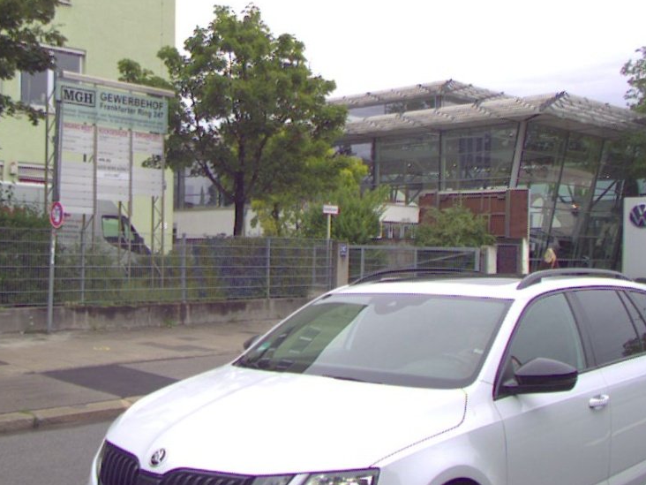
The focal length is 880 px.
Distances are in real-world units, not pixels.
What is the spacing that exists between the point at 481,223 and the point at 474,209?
907mm

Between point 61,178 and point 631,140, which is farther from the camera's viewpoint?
point 631,140

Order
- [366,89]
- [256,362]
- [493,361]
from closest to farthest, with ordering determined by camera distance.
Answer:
[493,361] < [256,362] < [366,89]

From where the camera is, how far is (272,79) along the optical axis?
1666cm

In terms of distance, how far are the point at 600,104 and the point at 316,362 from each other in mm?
34142

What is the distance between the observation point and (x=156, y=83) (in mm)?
19038

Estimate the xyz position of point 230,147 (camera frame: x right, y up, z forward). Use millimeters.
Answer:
(-1933, 1881, 18179)

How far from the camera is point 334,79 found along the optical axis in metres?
17.2

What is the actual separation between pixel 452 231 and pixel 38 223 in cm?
1541

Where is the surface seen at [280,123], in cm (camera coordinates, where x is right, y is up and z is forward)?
(-87, 222, 1725)

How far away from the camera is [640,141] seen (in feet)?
128

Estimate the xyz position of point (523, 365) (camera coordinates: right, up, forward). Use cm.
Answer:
(107, -65, 510)

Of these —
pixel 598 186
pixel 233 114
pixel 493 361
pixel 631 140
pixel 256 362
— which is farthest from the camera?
pixel 598 186

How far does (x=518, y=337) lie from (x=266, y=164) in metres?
14.5

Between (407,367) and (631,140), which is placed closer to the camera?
(407,367)

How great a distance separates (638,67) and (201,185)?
26674 mm

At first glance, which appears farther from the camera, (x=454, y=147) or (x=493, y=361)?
(x=454, y=147)

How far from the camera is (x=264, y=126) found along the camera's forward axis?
57.9 ft

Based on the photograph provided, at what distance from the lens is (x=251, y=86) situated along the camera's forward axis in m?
18.9

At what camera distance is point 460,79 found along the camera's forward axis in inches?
2012

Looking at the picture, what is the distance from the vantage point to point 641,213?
3720 centimetres

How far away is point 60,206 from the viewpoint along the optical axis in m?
15.2

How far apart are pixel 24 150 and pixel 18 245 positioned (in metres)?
10.9
